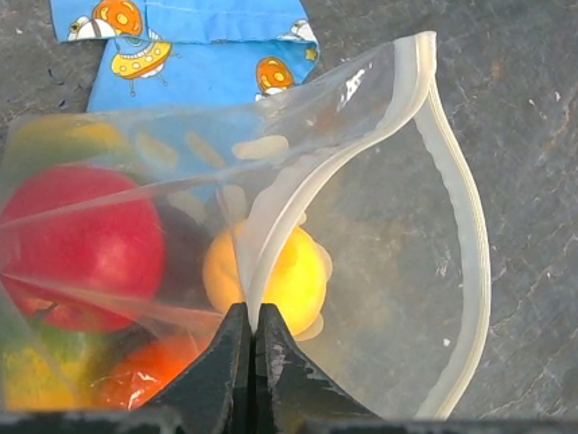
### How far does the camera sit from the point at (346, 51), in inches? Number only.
18.5

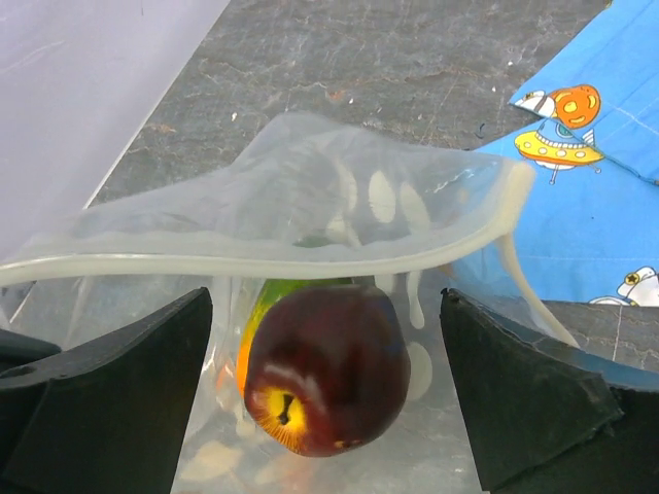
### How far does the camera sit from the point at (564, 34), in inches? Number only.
11.5

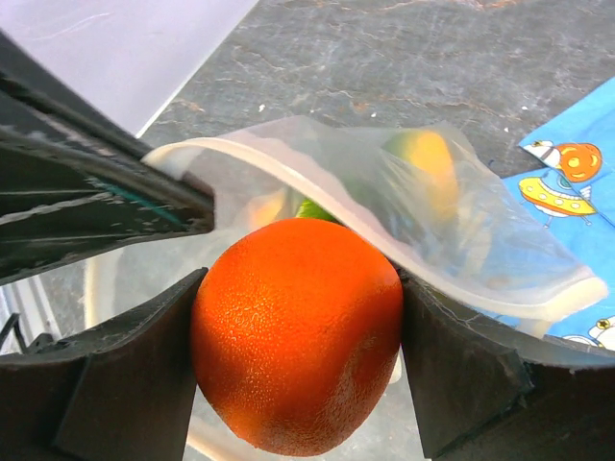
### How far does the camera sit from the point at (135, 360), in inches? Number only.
2.4

